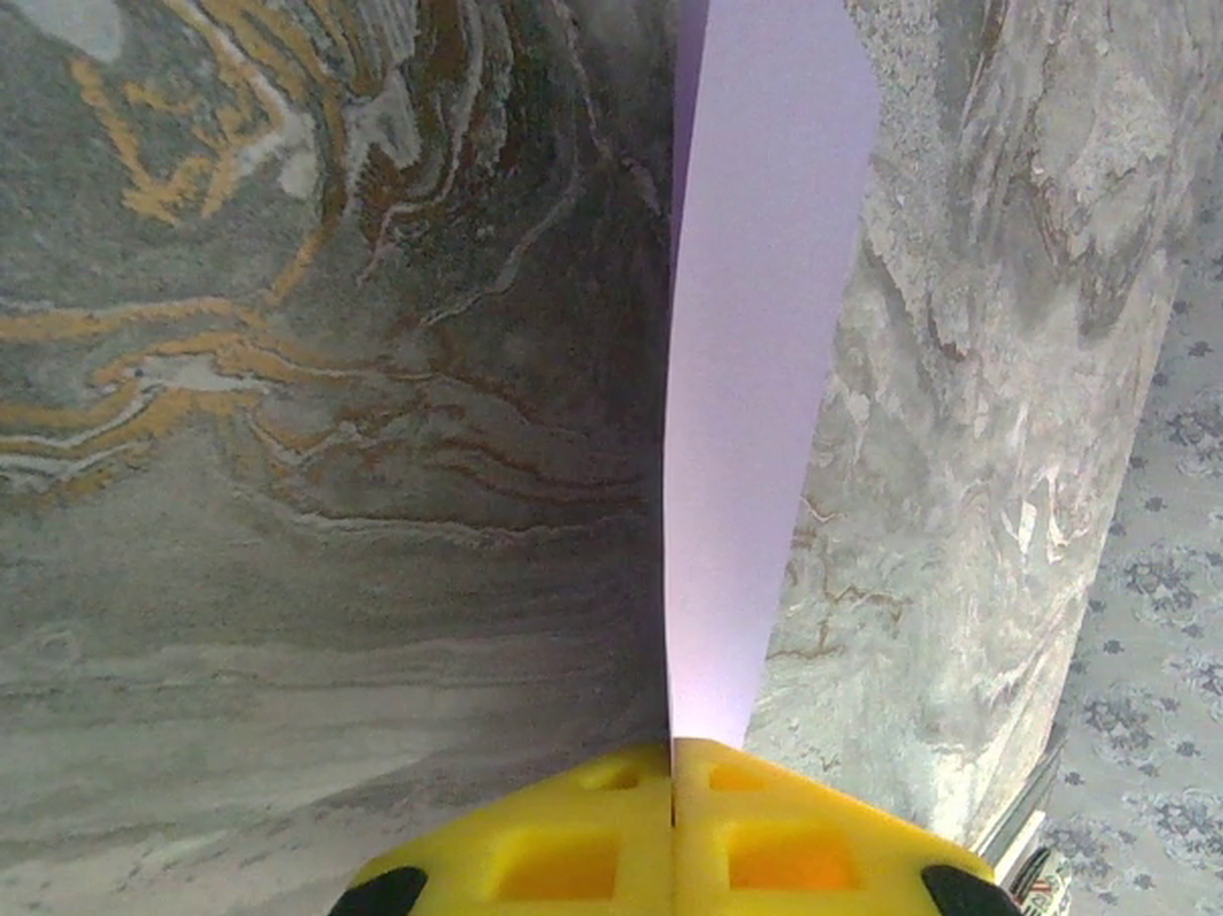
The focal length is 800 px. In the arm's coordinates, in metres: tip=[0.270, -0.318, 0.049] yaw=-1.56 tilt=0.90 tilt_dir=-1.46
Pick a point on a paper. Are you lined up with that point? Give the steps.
Paper: at (775, 146)
Spot straight below the gripper: (479, 678)
Gap right in the image ≈ 0.068 m
Gap up in the image ≈ 0.071 m
Image right, in the arm's axes = (cos(yaw), sin(yaw)) = (cos(-1.56), sin(-1.56)) = (0.011, -1.000)
Image up, in the arm's axes = (-sin(yaw), cos(yaw)) = (1.000, 0.011)
Move = gap right × image right + gap up × image up = 0.068 × (0.011, -1.000) + 0.071 × (1.000, 0.011) = (0.072, -0.067) m
Goal = tip + move = (0.270, -0.318) + (0.072, -0.067) = (0.342, -0.385) m
Length of the move = √(0.072² + (-0.067)²) = 0.098 m
Lined up (within 0.02 m)? 0.098 ≥ 0.02, so no
